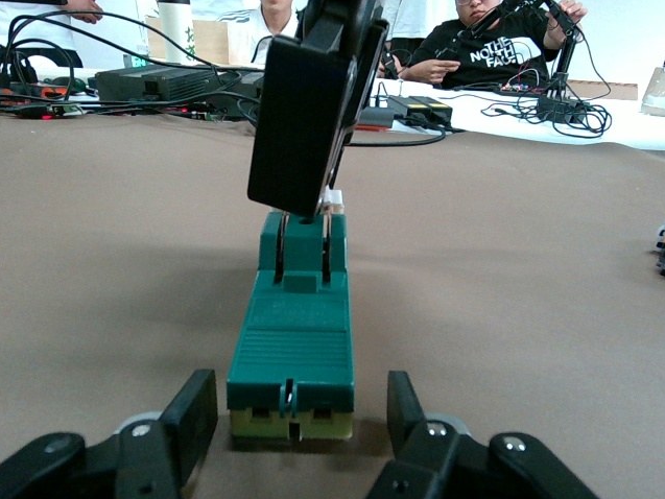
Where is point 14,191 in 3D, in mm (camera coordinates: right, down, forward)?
(-268, -49, 340)

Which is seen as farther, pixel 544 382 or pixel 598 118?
pixel 598 118

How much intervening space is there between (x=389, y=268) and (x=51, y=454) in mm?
195

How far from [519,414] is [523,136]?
0.59m

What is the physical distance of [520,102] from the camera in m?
0.94

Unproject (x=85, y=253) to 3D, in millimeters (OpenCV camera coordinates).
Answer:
(-158, 2, 258)

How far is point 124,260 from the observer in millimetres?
253

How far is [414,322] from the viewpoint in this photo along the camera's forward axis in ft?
0.69

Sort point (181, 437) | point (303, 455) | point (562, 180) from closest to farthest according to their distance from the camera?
point (181, 437) → point (303, 455) → point (562, 180)

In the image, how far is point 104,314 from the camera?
205mm

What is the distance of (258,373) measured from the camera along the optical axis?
138 millimetres

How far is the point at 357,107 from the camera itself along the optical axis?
187 millimetres

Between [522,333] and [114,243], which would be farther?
[114,243]

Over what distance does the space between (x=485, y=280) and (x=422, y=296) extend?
0.161 ft

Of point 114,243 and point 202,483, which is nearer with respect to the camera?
point 202,483

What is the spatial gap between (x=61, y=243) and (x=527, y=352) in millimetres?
289

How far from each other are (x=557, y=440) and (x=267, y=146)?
15.6cm

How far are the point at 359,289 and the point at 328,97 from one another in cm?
12.4

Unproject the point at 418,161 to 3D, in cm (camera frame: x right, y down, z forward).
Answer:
(10.1, -10.4, 47.8)

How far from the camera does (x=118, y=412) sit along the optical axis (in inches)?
6.06

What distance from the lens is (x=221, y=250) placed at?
0.27 metres

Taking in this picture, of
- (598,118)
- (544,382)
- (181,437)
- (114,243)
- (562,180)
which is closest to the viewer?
(181,437)

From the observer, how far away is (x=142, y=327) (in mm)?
199
